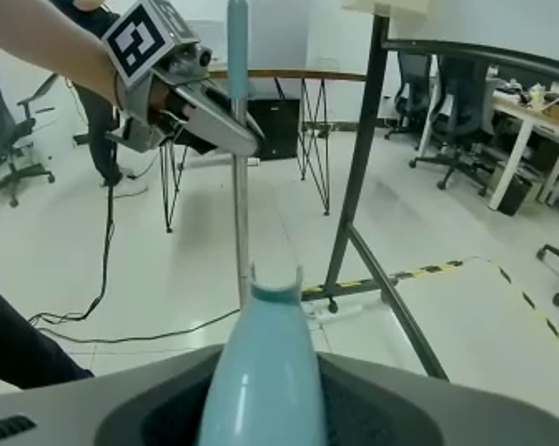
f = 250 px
Query: Going by depth from the camera, is the spot at pixel (400, 148) the nearer one relative to the spot at pixel (138, 7)? Yes or no?
Result: No
Query: Distance, the spot at pixel (428, 192) to the spot at pixel (100, 233)?
Result: 2.15m
Query: Let me know the depth of the spot at pixel (420, 64).
Result: 2.05m
Query: What's the extra depth of the spot at pixel (428, 192) beyond the spot at pixel (100, 233)?
Result: 0.52m
Query: Check which of the spot at pixel (443, 267) and the spot at pixel (177, 188) is farther from the camera.
Result: The spot at pixel (177, 188)
